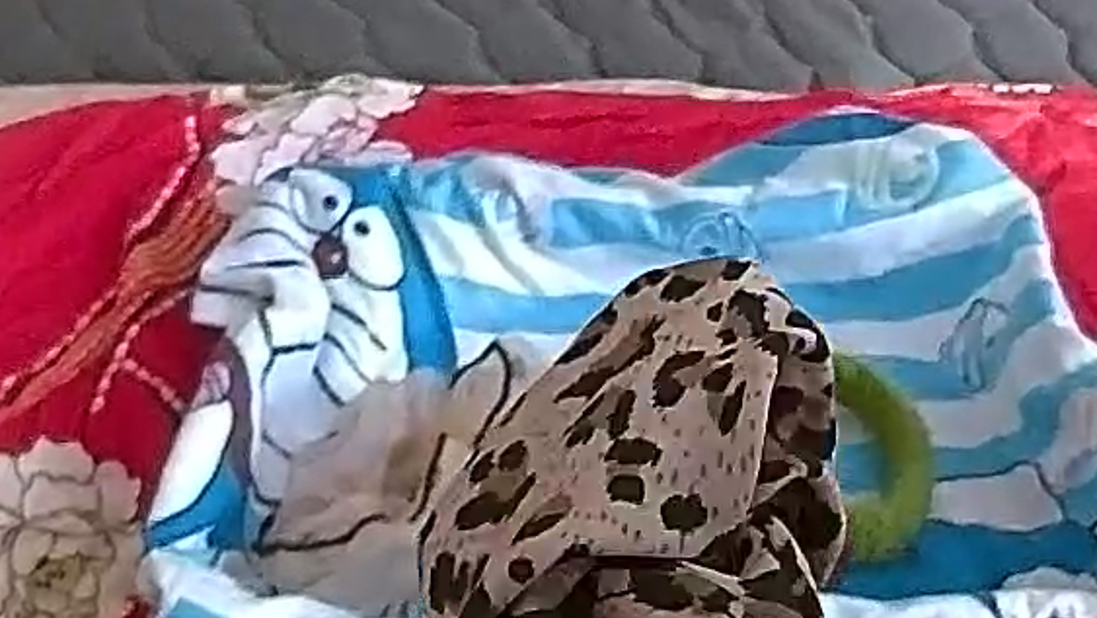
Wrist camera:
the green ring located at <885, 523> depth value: 36.7 cm.
